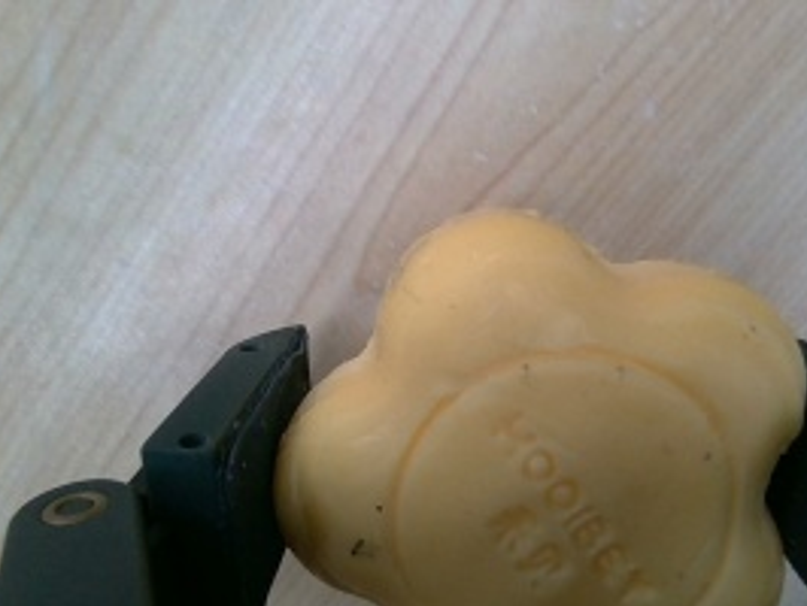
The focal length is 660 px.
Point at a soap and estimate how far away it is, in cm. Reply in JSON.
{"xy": [526, 462], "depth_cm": 6.5}
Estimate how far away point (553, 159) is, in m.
0.103
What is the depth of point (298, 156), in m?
0.103
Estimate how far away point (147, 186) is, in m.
0.104
